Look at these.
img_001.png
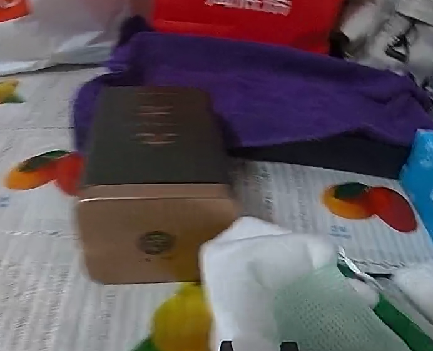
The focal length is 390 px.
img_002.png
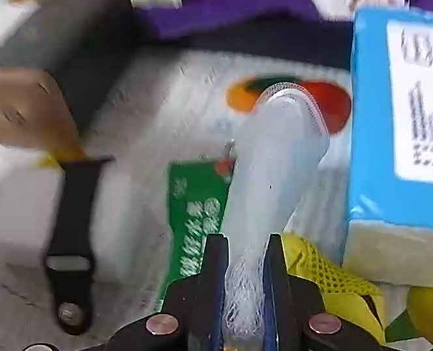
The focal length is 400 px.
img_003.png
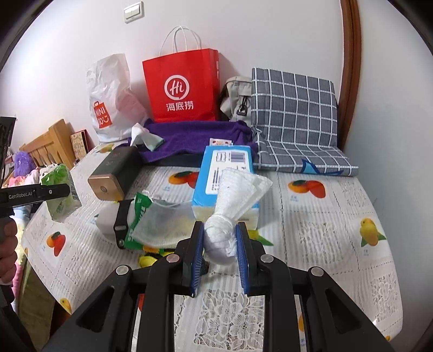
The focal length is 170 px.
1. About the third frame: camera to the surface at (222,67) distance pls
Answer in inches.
approx. 19.0 inches
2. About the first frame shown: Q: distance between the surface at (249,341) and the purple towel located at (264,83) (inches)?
approx. 14.3 inches
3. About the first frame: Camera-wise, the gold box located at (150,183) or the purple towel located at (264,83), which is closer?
the gold box
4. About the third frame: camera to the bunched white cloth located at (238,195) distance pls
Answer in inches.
approx. 5.2 inches
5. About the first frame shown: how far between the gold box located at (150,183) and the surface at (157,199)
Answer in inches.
approx. 0.4 inches
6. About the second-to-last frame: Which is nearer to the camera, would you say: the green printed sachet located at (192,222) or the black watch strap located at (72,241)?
the black watch strap
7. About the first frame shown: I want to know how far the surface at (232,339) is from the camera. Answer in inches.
approx. 4.3 inches
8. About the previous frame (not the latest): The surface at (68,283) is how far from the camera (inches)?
approx. 6.5 inches
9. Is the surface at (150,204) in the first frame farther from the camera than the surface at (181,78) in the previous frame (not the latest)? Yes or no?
no
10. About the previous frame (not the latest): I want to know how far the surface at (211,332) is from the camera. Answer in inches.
approx. 3.1 inches
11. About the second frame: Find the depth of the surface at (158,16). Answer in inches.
approx. 11.4 inches
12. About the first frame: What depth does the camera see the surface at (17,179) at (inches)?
approx. 10.5 inches
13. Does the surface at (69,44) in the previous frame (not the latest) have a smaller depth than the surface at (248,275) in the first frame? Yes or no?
no
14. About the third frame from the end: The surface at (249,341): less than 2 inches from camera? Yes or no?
no
